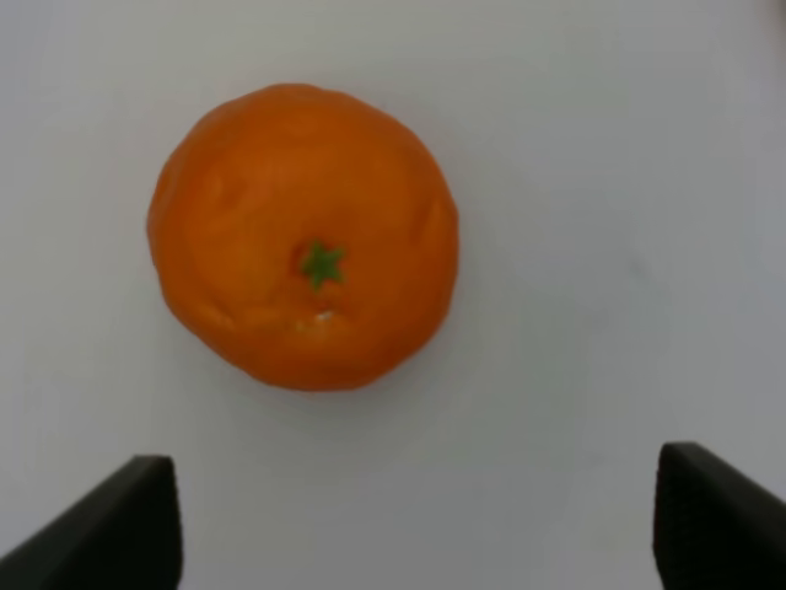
Measured against the claw, the orange at <305, 235> lies left.
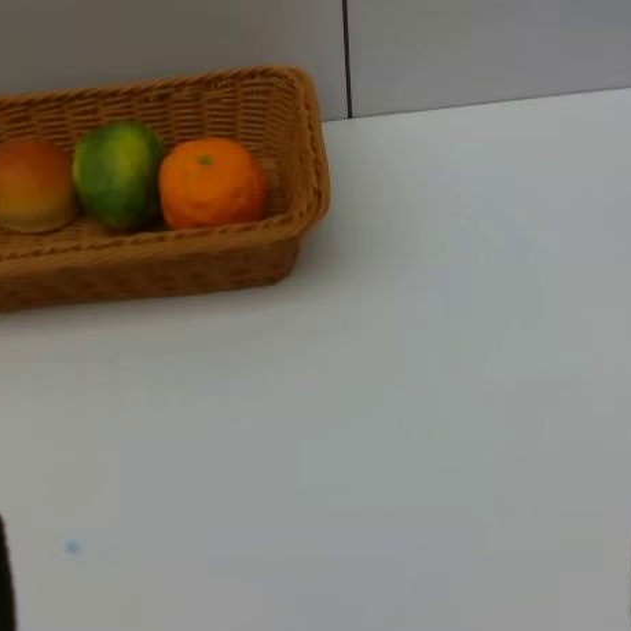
Measured against the claw, the tan basket at <91, 263> lies left.
